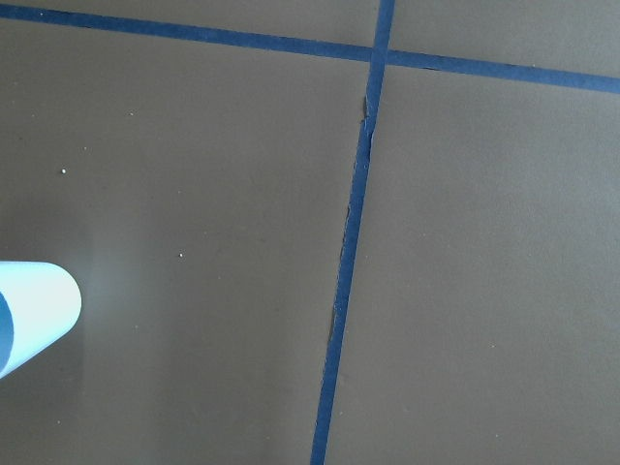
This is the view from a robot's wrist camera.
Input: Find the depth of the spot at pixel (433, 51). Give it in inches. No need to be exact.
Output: 12
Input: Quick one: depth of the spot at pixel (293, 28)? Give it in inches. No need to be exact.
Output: 12
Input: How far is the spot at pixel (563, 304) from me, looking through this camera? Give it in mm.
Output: 310
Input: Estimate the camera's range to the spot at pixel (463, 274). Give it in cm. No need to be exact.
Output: 31
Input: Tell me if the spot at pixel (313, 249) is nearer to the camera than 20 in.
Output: yes
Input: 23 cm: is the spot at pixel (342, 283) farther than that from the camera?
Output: yes
